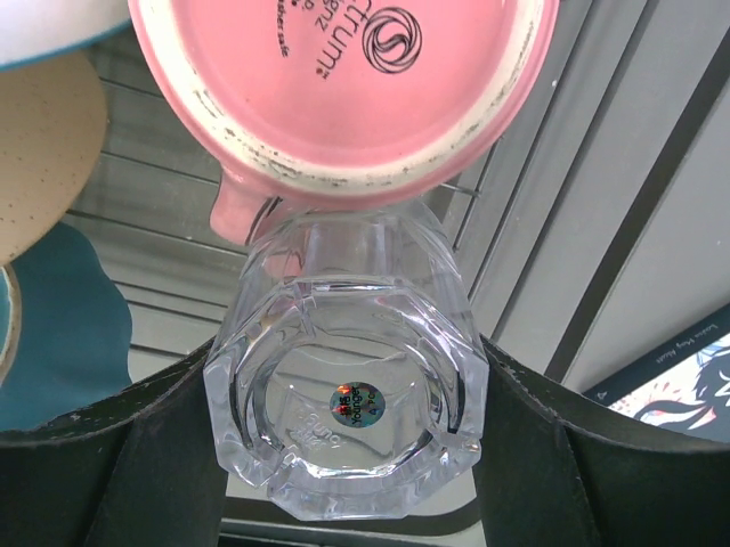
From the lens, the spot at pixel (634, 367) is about 291 mm away.
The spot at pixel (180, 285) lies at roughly 245 mm from the camera.
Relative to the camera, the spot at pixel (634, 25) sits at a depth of 220 mm.
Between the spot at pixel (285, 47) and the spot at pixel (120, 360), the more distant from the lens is the spot at pixel (120, 360).
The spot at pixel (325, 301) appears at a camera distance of 98 mm.
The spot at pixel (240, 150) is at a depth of 92 mm.
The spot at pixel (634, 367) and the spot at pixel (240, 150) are 297 mm apart.
